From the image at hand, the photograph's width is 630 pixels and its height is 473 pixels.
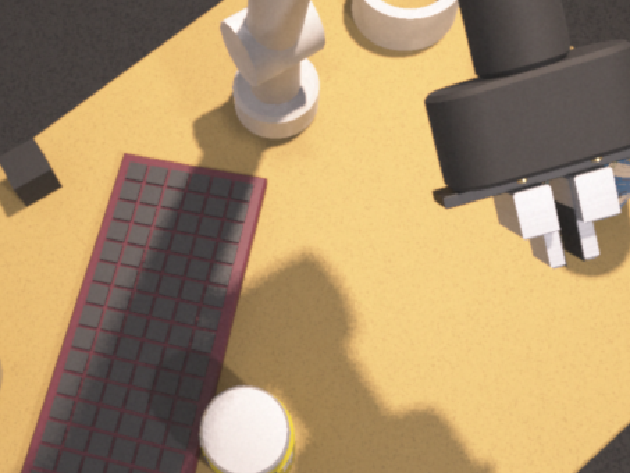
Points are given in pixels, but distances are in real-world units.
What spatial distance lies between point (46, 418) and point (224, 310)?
162 mm

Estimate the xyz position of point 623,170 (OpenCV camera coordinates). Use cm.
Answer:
(21.5, -4.7, 60.2)

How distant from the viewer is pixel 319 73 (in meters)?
0.74

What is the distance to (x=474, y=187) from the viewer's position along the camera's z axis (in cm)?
38.3

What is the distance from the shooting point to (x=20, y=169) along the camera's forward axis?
66.6cm

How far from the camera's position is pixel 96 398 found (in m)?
0.61

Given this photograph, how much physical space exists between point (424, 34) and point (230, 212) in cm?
23.8

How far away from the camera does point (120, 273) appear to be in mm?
653

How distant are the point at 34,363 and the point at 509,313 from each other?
38.3cm

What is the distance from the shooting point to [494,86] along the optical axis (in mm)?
371

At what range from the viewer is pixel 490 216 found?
69.3 centimetres

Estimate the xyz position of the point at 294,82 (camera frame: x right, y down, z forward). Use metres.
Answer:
(-0.018, -0.128, 0.674)

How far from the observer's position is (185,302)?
0.65m

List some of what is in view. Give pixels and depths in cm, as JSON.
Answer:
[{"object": "keyboard", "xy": [138, 365], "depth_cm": 62.8}, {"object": "jar", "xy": [248, 438], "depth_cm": 53.1}]
